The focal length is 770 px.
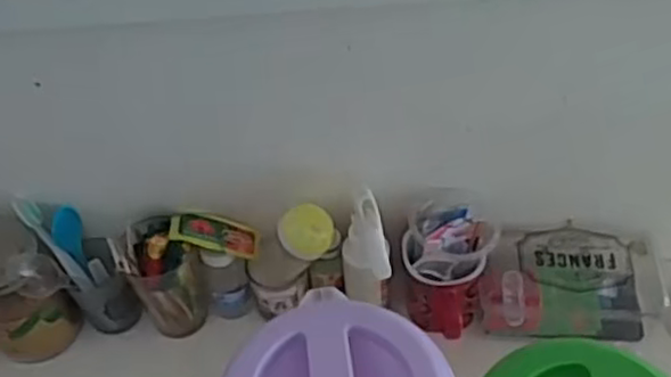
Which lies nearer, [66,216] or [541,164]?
[66,216]

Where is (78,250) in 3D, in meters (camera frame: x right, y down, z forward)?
(-0.222, 0.053, 0.657)

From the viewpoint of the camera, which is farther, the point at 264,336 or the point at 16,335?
the point at 16,335

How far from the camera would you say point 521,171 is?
0.740m

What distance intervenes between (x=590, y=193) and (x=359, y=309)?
0.351 meters

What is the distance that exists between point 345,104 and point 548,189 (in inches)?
8.37

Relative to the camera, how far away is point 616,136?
68.8 cm

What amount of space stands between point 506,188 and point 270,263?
25.2 cm

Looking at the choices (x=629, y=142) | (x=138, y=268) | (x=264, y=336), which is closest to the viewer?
(x=264, y=336)

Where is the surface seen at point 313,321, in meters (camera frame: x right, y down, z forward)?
(-0.012, 0.075, 0.433)

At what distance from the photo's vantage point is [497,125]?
74.5 cm

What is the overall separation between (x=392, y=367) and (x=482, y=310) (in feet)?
0.891

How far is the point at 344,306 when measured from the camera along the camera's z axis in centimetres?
44.3

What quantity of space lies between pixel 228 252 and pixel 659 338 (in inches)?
14.51

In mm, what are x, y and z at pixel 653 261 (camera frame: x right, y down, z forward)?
(259, 59, 634)

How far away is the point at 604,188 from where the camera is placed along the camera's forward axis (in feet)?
2.286

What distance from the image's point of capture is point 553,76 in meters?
0.716

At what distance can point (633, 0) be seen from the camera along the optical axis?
0.663 metres

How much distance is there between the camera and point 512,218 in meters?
0.743

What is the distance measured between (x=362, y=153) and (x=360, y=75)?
0.078m

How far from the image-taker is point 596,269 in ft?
2.072

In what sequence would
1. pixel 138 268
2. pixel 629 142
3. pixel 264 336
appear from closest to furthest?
pixel 264 336, pixel 138 268, pixel 629 142
